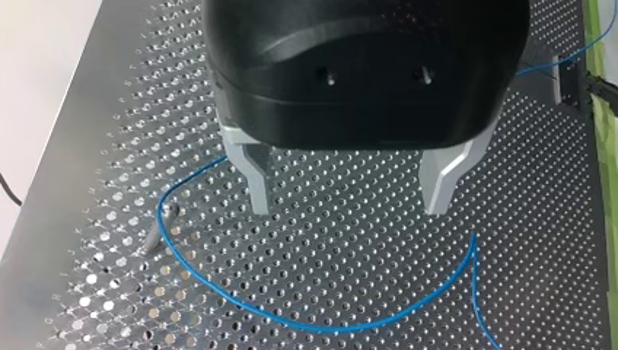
Input: Is point (44, 289) nearer the camera than point (184, 123), or is it the reverse?
Output: point (44, 289)
Input: Is point (127, 223) nearer the camera than point (483, 271), or is it the reverse?
Output: point (127, 223)
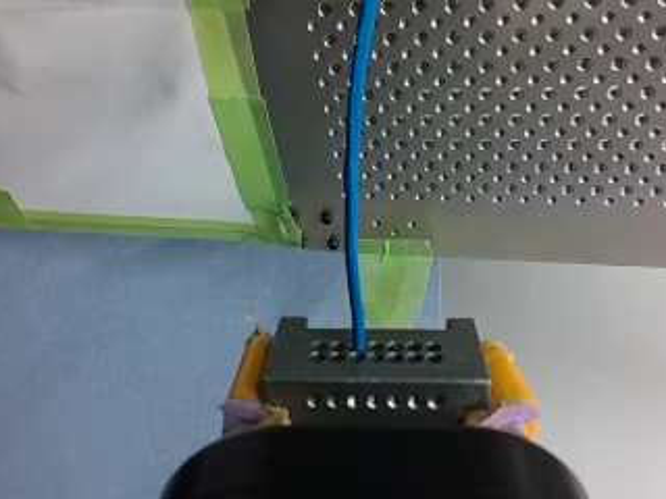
Input: Is point (46, 223) nearer the camera than point (550, 59), or is it the reverse?
Output: point (550, 59)
Input: Is point (508, 156) nearer the camera than point (490, 283), or is it the reverse?
Output: point (508, 156)
